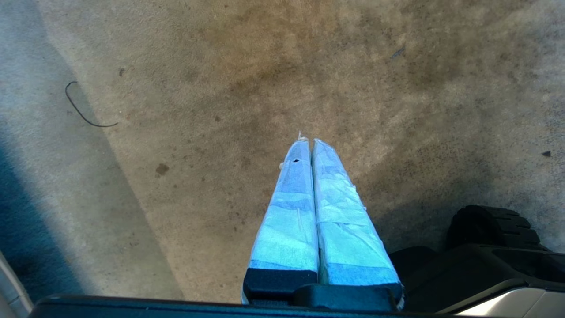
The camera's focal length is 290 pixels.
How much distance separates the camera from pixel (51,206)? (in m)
About 0.546 m
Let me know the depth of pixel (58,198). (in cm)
About 54.1 cm
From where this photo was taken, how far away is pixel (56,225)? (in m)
About 0.555 m
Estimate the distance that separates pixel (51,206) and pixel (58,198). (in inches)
About 0.9 in
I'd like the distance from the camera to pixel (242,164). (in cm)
About 51.1 cm
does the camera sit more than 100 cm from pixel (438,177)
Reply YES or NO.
NO
